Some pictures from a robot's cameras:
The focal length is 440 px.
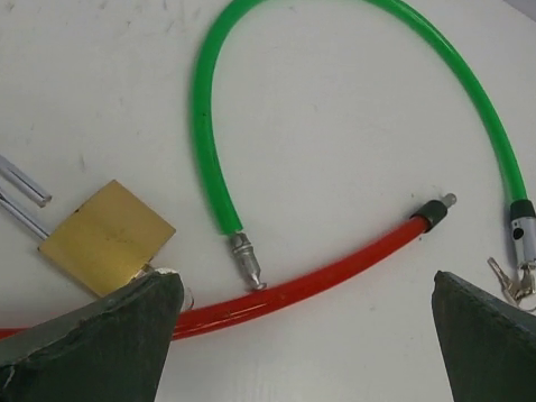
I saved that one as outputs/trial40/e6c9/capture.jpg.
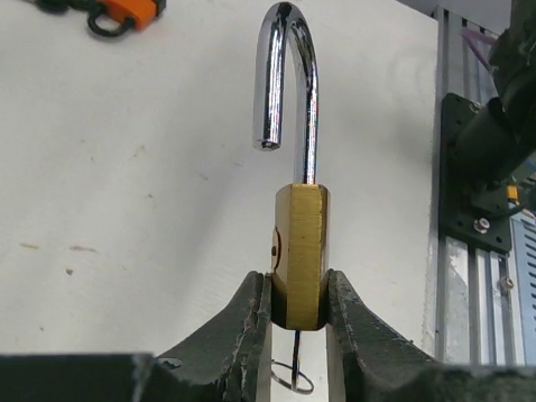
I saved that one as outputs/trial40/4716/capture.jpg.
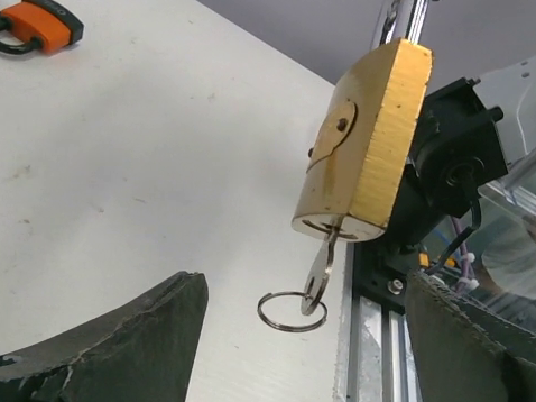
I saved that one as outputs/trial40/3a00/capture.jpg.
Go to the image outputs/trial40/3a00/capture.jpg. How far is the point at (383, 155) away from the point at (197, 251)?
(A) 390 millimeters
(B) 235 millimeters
B
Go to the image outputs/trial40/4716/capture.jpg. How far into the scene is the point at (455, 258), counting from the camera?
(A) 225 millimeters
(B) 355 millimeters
B
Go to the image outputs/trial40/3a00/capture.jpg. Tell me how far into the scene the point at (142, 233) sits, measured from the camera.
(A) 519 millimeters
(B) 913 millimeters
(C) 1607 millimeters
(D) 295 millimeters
D
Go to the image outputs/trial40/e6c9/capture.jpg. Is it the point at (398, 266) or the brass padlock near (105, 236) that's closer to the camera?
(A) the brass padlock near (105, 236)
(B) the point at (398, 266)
A
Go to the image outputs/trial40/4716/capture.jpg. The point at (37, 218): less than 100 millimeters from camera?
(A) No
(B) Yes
A
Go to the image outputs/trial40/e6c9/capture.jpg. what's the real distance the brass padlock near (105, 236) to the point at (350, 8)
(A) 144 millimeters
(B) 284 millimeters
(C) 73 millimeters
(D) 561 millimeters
B
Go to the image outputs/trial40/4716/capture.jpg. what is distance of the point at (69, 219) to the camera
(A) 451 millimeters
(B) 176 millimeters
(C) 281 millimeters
C
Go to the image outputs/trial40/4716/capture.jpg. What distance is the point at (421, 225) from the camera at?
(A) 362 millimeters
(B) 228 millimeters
A
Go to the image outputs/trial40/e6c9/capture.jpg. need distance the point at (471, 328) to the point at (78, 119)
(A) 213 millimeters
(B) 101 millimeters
A
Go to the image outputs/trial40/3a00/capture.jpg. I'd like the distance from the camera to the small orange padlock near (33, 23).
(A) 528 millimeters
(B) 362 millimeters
B
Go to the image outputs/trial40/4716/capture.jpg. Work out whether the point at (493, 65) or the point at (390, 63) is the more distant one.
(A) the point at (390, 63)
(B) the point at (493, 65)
A
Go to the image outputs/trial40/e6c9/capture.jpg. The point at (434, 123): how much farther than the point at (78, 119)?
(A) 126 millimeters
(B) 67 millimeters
A
